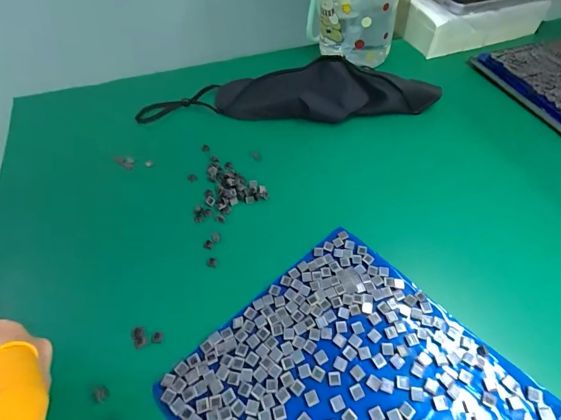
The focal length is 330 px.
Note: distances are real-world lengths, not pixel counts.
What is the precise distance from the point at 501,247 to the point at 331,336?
0.998ft

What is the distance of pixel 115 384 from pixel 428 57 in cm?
42.2

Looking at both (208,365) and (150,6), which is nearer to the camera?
(208,365)

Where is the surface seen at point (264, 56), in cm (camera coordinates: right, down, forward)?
(-1.8, -18.4, 39.0)

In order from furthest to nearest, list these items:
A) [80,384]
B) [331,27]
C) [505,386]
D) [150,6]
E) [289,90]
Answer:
1. [150,6]
2. [331,27]
3. [289,90]
4. [80,384]
5. [505,386]

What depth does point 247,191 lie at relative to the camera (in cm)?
26.2

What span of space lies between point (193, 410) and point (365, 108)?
265 mm

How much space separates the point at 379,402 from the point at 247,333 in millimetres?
80

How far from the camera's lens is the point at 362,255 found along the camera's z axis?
0.224 metres

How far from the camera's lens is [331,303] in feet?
0.680

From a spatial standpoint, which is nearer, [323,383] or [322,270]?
[323,383]

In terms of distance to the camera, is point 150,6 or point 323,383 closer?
point 323,383

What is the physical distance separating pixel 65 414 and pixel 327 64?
1.047 ft

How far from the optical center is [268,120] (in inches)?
12.46

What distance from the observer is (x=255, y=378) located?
186mm

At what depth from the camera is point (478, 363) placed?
0.595 ft

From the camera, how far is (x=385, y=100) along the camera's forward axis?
0.299 m

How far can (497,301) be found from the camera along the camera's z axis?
1.258 ft

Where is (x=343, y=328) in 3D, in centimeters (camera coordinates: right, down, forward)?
(3.8, 6.9, 19.8)

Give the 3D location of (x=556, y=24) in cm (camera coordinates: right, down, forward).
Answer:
(35.4, -23.8, 38.9)

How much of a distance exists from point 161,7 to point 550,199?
43.66 inches

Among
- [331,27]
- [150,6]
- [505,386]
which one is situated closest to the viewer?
[505,386]

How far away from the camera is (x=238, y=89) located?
1.057 ft
